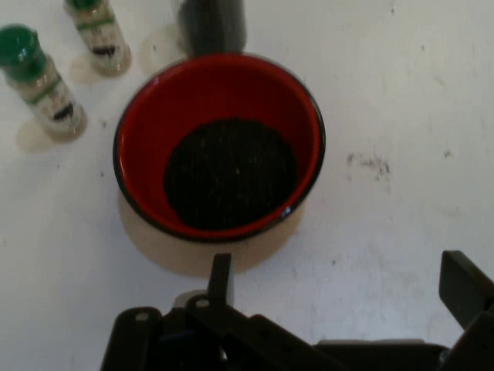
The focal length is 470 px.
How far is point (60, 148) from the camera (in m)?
0.423
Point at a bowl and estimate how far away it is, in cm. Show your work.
Location: (146, 140)
Endpoints: (113, 148), (325, 148)
Apparent span = 325 − 113 = 212 px
True span ≈ 15.4 cm
Distance from the camera = focal length × true span ÷ apparent span = 470 × 15.4 ÷ 212 = 34.1 cm
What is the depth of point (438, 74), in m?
0.416
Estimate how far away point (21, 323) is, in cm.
35.9
